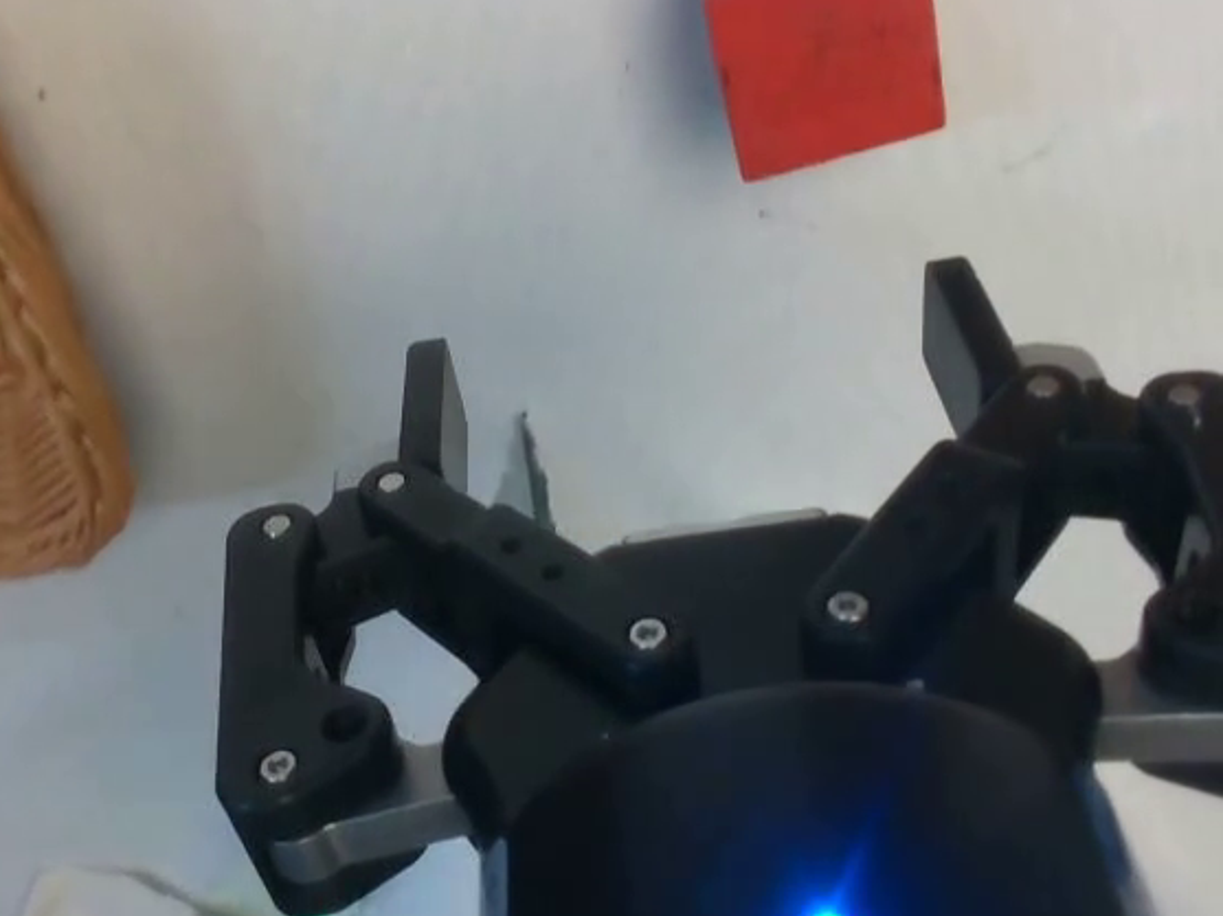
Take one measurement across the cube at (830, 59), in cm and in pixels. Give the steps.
Actual span ≈ 5.0 cm
Opposite edges: (719, 74), (939, 45)
Span in the image = √((939 − 719)² + (74 − 45)²) = 222 px
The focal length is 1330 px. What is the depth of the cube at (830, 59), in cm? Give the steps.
Depth = focal length × actual span / span in the image = 1330 × 5.0 / 222 = 30.0 cm
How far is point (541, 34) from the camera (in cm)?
35.7
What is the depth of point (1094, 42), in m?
0.357
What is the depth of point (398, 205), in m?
0.390
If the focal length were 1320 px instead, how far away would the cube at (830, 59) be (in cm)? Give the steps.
Depth = focal length × actual span / span in the image = 1320 × 5.0 / 222 = 29.7 cm
